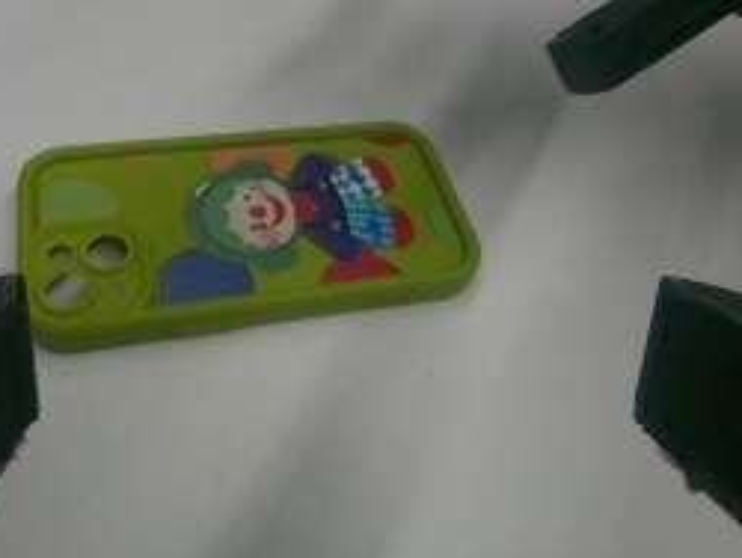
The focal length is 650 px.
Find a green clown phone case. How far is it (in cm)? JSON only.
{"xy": [194, 235], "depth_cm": 21.3}
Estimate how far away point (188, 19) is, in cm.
29.9
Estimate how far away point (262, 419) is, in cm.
19.0
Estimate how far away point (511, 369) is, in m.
0.21
